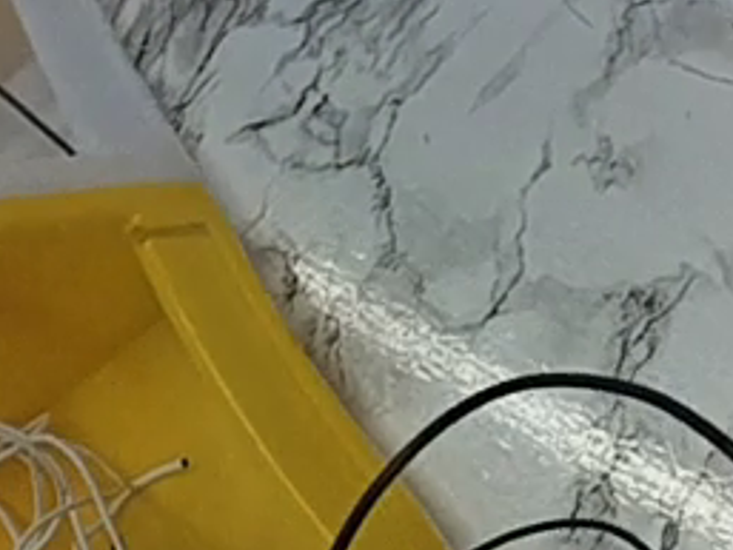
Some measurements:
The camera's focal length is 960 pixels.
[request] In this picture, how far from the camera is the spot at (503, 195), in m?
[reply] 0.261 meters
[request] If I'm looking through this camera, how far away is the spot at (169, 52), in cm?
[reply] 31.4 centimeters
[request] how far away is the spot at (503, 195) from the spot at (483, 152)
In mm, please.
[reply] 15 millimeters
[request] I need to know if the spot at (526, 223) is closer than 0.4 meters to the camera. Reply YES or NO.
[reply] YES
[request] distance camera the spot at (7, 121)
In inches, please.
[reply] 12.7 inches
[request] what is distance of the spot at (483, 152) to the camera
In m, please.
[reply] 0.267 meters
